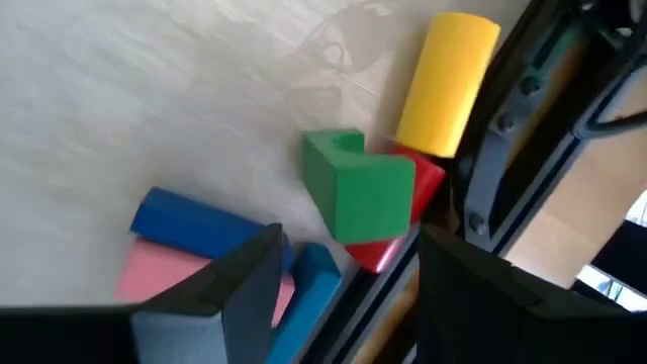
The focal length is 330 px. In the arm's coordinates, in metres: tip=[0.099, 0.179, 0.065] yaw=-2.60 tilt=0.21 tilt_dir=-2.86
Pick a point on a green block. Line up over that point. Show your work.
Green block: at (358, 182)
Spot straight below the gripper: (339, 208)
Offset right in the image ~ 0.007 m
Offset up in the image ~ 0.010 m
Image right, in the arm's axes = (cos(yaw), sin(yaw)) = (cos(-2.60), sin(-2.60)) = (-0.857, -0.516)
Image up, in the arm's axes = (-sin(yaw), cos(yaw)) = (0.516, -0.857)
Move = offset right * image right + offset up * image up = 0.007 * (-0.857, -0.516) + 0.010 * (0.516, -0.857) = (-0.001, -0.012) m
Goal = tip + move = (0.099, 0.179) + (-0.001, -0.012) = (0.098, 0.167) m
Distance to move = sqrt((-0.001)**2 + (-0.012)**2) = 0.012 m
Lined up before the move (within 0.02 m)? 0.012 < 0.02, so yes
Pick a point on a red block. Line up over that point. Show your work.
Red block: at (374, 254)
Spot straight below the gripper: (339, 208)
Offset right in the image ~ 0.025 m
Offset up in the image ~ -0.042 m
Image right, in the arm's axes = (cos(yaw), sin(yaw)) = (cos(-2.60), sin(-2.60)) = (-0.857, -0.516)
Image up, in the arm's axes = (-sin(yaw), cos(yaw)) = (0.516, -0.857)
Move = offset right * image right + offset up * image up = 0.025 * (-0.857, -0.516) + (-0.042) * (0.516, -0.857) = (-0.043, 0.023) m
Goal = tip + move = (0.099, 0.179) + (-0.043, 0.023) = (0.056, 0.202) m
Distance to move = sqrt((-0.043)**2 + 0.023**2) = 0.049 m
Lined up before the move (within 0.02 m)? 0.049 >= 0.02, so no
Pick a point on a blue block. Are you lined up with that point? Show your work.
Blue block: at (187, 225)
Spot straight below the gripper: (339, 208)
Offset right in the image ~ -0.062 m
Offset up in the image ~ -0.016 m
Image right, in the arm's axes = (cos(yaw), sin(yaw)) = (cos(-2.60), sin(-2.60)) = (-0.857, -0.516)
Image up, in the arm's axes = (-sin(yaw), cos(yaw)) = (0.516, -0.857)
Move = offset right * image right + offset up * image up = -0.062 * (-0.857, -0.516) + (-0.016) * (0.516, -0.857) = (0.045, 0.046) m
Goal = tip + move = (0.099, 0.179) + (0.045, 0.046) = (0.144, 0.225) m
Distance to move = sqrt(0.045**2 + 0.046**2) = 0.064 m
Lined up (within 0.02 m)? 0.064 >= 0.02, so no
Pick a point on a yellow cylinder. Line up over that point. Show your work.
Yellow cylinder: at (461, 34)
Spot straight below the gripper: (339, 208)
Offset right in the image ~ 0.065 m
Offset up in the image ~ 0.062 m
Image right, in the arm's axes = (cos(yaw), sin(yaw)) = (cos(-2.60), sin(-2.60)) = (-0.857, -0.516)
Image up, in the arm's axes = (-sin(yaw), cos(yaw)) = (0.516, -0.857)
Move = offset right * image right + offset up * image up = 0.065 * (-0.857, -0.516) + 0.062 * (0.516, -0.857) = (-0.024, -0.087) m
Goal = tip + move = (0.099, 0.179) + (-0.024, -0.087) = (0.075, 0.092) m
Distance to move = sqrt((-0.024)**2 + (-0.087)**2) = 0.090 m
Lined up before the move (within 0.02 m)? 0.090 >= 0.02, so no
